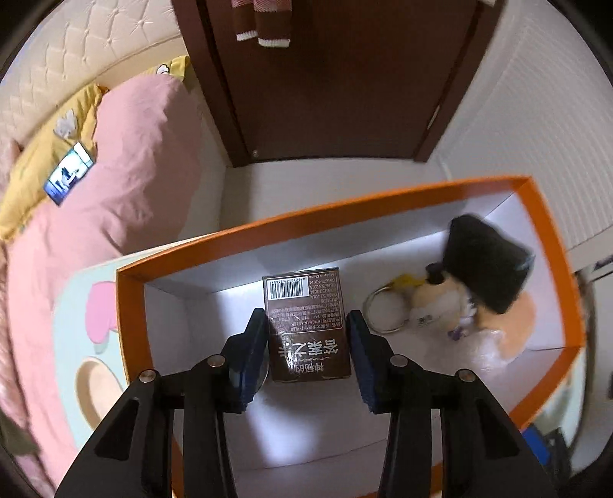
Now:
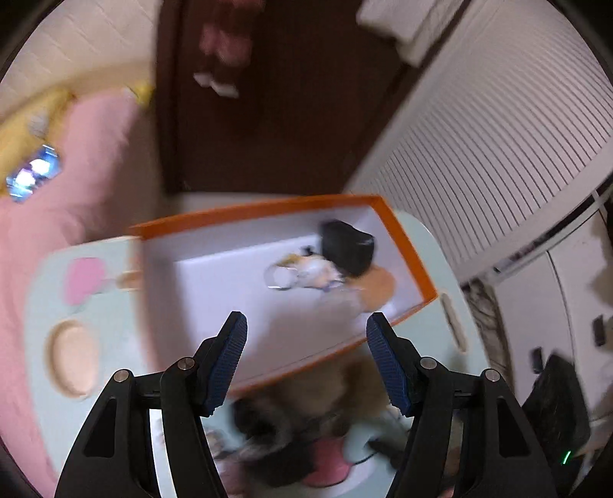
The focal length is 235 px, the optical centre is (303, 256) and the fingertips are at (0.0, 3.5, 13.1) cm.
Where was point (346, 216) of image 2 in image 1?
[481, 208]
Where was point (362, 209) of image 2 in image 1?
[503, 197]
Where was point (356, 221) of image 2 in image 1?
[493, 216]
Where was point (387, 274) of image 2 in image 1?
[530, 305]
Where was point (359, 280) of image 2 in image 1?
[499, 316]
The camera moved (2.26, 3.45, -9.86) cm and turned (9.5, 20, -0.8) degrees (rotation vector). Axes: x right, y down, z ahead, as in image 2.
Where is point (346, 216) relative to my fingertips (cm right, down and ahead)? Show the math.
Match in image 1: (481, 208)
Lens distortion: too large to triangulate
Estimated depth ≈ 24.5 cm
Right of the camera = (x - centre x) · depth / focal length = (346 - 303) · 24.5 / 235 = 4.5 cm
Down from the camera = (y - centre y) · depth / focal length = (216 - 256) · 24.5 / 235 = -4.2 cm
From the fingertips = (right, down, depth) - fingertips = (4.5, -4.2, 24.5) - (0.0, 3.5, 13.1) = (4.5, -7.7, 11.4) cm
Between the fingers? no
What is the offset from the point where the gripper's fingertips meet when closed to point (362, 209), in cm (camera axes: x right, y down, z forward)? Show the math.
Match in image 1: (503, 197)
Lens distortion: too large to triangulate
Estimated depth ≈ 24.2 cm
Right of the camera ≈ 6.3 cm
Down from the camera ≈ -5.0 cm
From the fingertips = (right, down, depth) - fingertips = (6.3, -5.0, 24.2) - (0.0, 3.5, 13.1) = (6.3, -8.5, 11.1) cm
Between the fingers? no
